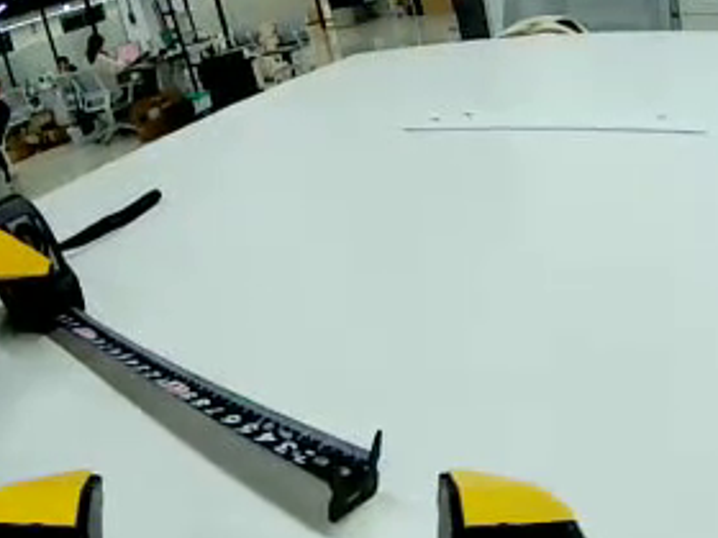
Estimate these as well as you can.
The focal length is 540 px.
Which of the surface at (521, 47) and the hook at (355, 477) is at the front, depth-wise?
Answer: The hook at (355, 477).
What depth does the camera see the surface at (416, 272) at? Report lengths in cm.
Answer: 29.0 centimeters.
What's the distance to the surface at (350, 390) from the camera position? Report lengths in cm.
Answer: 21.9 centimeters.
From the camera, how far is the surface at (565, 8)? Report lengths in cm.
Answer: 106.2 centimeters.
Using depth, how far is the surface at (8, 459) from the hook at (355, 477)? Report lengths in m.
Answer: 0.164 meters.
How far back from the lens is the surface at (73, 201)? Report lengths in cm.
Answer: 57.7 centimeters.
